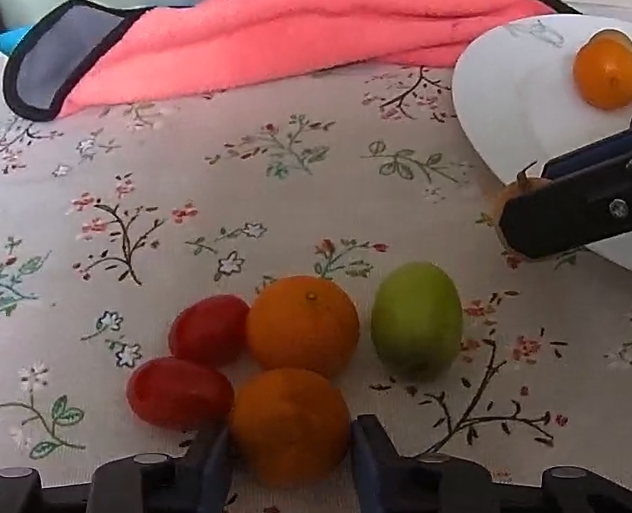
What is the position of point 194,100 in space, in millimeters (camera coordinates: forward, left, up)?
(295, 59, 77)

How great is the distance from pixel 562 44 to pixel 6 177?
0.287 m

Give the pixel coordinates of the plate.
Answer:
(497, 107)

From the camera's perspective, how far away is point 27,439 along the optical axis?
17.0 cm

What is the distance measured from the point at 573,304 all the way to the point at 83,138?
0.226 meters

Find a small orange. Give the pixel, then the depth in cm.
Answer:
(292, 428), 13.9 cm

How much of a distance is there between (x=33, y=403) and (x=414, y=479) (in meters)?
0.132

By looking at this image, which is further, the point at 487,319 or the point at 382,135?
the point at 382,135

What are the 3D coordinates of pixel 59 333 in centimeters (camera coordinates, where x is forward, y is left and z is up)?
(19.8, 8.7, -2.6)

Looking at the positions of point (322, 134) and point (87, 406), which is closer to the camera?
point (87, 406)

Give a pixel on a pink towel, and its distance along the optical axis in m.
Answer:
[296,32], 0.298 m

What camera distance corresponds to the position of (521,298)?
0.662ft

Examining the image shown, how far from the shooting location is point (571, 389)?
0.578ft

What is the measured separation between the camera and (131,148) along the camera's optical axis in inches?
10.57

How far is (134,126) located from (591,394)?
224 millimetres

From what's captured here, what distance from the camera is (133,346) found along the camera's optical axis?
19.4cm

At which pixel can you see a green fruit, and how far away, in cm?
(417, 319), 16.9 cm

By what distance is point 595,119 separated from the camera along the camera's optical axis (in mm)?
263

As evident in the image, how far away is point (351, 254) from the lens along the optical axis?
217 mm

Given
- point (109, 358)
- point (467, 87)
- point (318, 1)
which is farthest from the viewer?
point (318, 1)

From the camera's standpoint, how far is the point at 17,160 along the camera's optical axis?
0.903 feet
